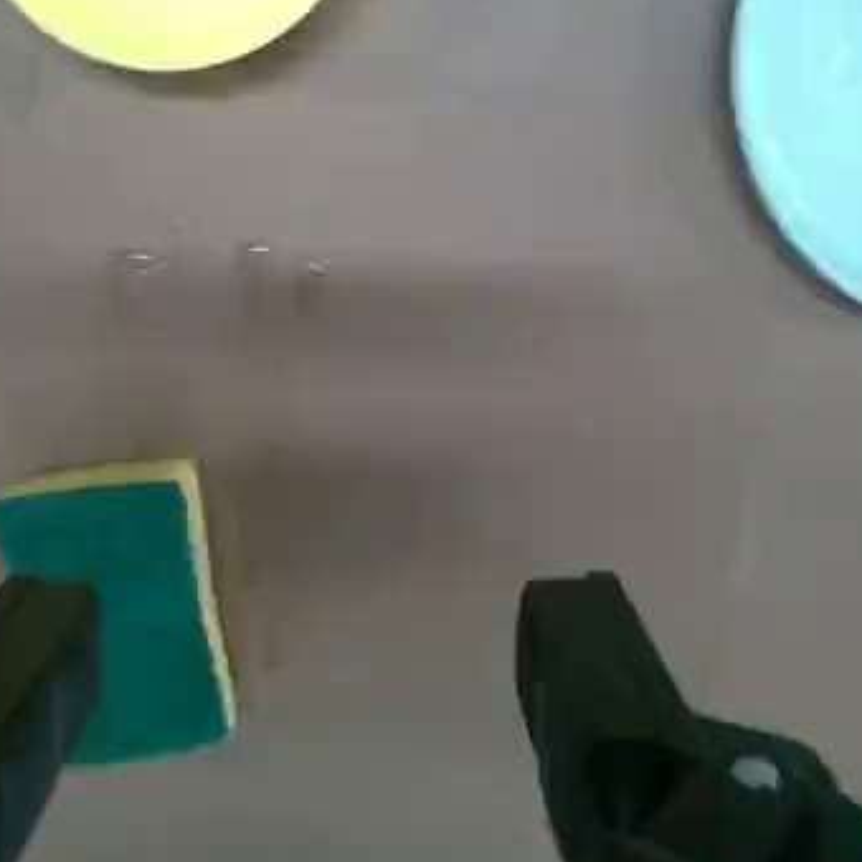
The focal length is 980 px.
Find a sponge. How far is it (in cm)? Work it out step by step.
Position in the image: (120, 528)
Endpoints: (89, 470), (137, 760)
Size in pixels = √((137 − 89)² + (760 − 470)²) = 294 px
Actual size ≈ 10.4 cm
Distance = focal length × actual size / size in pixels = 980 × 10.4 / 294 = 34.7 cm
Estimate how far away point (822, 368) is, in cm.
34.4
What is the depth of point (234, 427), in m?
0.353
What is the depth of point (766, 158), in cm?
31.9
